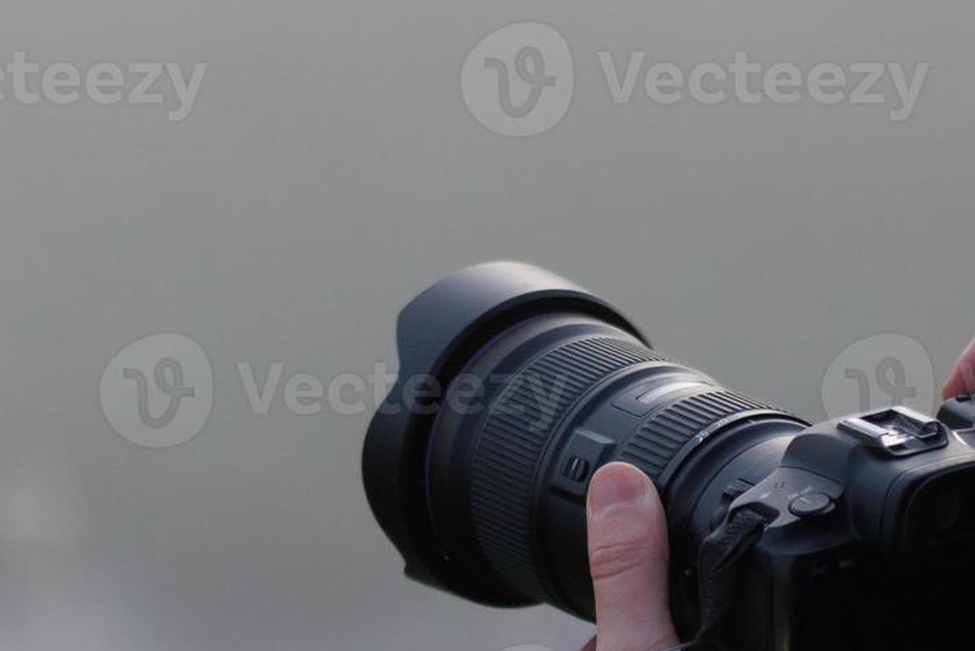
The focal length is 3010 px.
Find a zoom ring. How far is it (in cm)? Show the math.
Position in the image: (531, 439)
Opposite edges: (480, 551), (585, 337)
Size in pixels = √((585 - 480)² + (551 - 337)²) = 238 px
Real size ≈ 7.0 cm
Depth = focal length · real size / size in pixels = 3010 · 7.0 / 238 = 88.5 cm
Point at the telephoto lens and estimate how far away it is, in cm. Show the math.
Position in the image: (546, 439)
Opposite edges: (370, 427), (781, 451)
Size in pixels = √((781 - 370)² + (451 - 427)²) = 412 px
Real size ≈ 12.2 cm
Depth = focal length · real size / size in pixels = 3010 · 12.2 / 412 = 89.1 cm
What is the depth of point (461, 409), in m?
0.91
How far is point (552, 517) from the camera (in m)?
0.86
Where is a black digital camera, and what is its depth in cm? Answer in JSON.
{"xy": [759, 563], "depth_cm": 73.5}
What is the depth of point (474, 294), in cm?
92.3
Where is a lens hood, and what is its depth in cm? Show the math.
Position in the image: (422, 402)
Opposite edges: (406, 571), (497, 264)
Size in pixels = √((497 - 406)² + (571 - 264)²) = 320 px
Real size ≈ 9.9 cm
Depth = focal length · real size / size in pixels = 3010 · 9.9 / 320 = 93.1 cm
